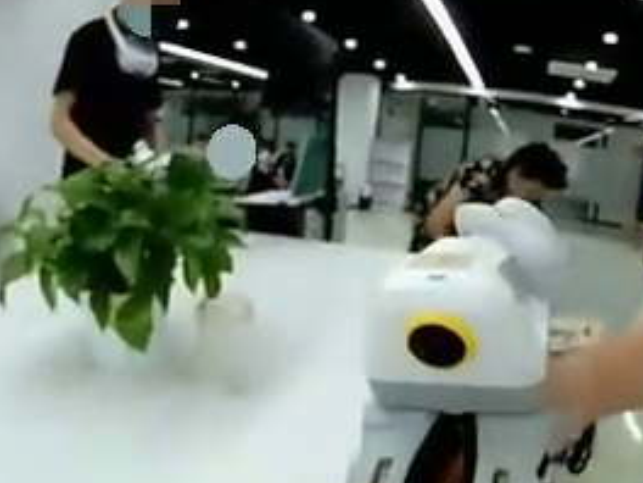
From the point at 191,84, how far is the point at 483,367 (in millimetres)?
5426

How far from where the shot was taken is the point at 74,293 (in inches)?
25.74

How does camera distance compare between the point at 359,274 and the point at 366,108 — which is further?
the point at 366,108

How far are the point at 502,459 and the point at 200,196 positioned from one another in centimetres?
62.0

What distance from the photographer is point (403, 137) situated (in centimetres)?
529.3

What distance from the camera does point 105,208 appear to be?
668 millimetres

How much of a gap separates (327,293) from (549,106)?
14.883 ft

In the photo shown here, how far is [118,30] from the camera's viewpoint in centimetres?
145.4

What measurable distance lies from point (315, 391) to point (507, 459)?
590 mm

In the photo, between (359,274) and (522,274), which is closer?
(522,274)

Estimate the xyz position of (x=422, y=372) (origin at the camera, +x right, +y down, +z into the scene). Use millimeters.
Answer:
(38, 50, 190)

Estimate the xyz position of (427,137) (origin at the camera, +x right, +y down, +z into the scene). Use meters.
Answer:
(1.106, -1.099, 5.285)

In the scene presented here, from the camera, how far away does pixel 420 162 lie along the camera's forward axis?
17.541ft

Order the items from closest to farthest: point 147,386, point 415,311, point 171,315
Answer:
point 415,311, point 147,386, point 171,315

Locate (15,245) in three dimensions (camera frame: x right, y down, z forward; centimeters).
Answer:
(-44.4, 0.3, 65.0)

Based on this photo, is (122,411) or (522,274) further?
(122,411)

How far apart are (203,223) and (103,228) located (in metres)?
0.143

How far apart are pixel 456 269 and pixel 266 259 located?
4.489 feet

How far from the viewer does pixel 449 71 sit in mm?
5049

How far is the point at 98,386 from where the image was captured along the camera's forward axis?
2.260ft

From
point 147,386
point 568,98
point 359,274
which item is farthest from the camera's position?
point 568,98

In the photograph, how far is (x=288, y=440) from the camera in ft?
1.996

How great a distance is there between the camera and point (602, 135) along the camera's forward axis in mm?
4661
